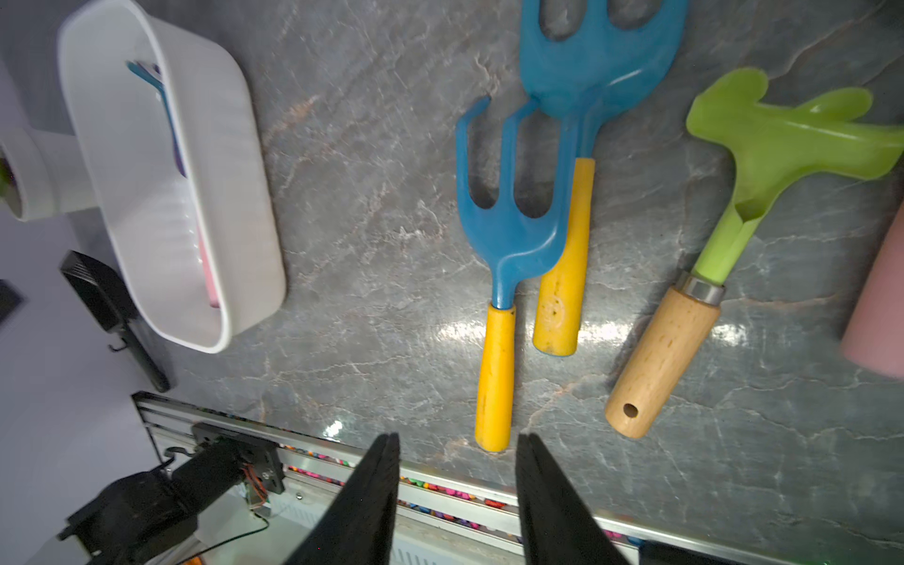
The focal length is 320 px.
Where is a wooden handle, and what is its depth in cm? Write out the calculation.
Pixel: (682, 322)
Endpoints: (621, 432), (695, 300)
Span in the image = √((695 − 621)² + (432 − 300)²) = 151 px
Real span ≈ 7.7 cm
Depth = focal length × real span / span in the image = 320 × 7.7 / 151 = 16.3 cm
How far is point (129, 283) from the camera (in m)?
0.30
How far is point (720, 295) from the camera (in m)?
0.15
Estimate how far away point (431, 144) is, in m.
0.20
